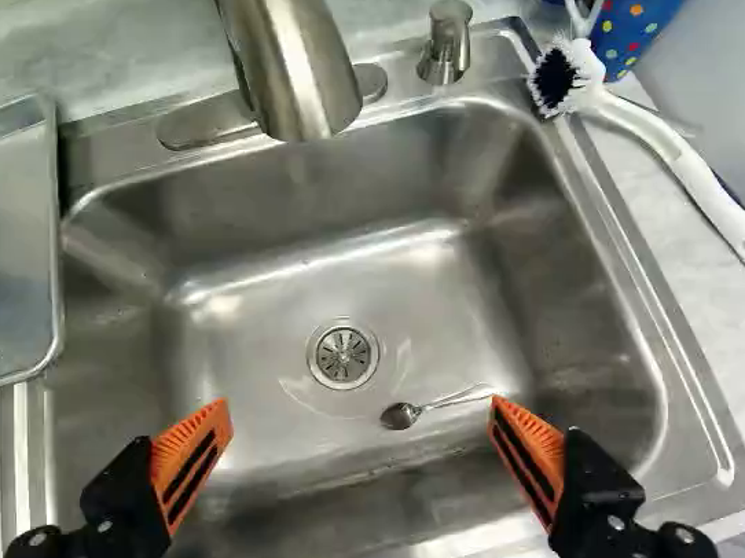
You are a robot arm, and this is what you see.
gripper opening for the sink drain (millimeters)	108
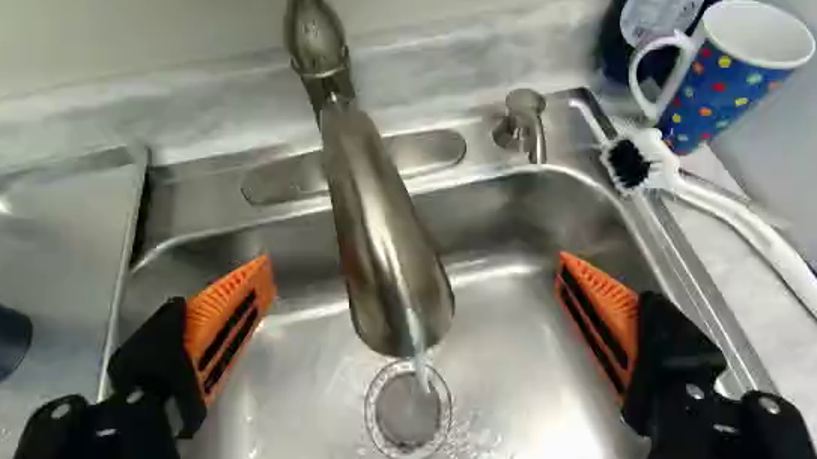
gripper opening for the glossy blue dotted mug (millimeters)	87
